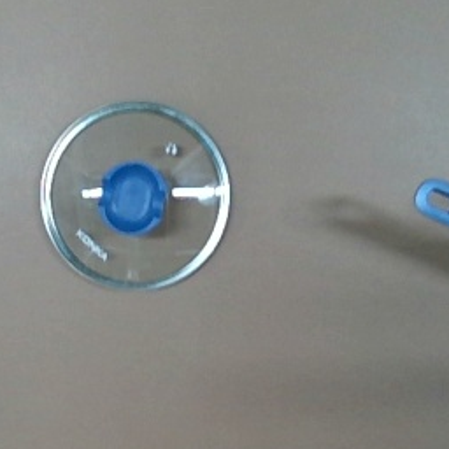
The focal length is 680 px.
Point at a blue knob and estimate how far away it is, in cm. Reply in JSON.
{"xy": [135, 192], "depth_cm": 57.0}
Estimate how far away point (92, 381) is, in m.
0.66
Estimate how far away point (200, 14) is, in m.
0.60
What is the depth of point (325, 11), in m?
0.60
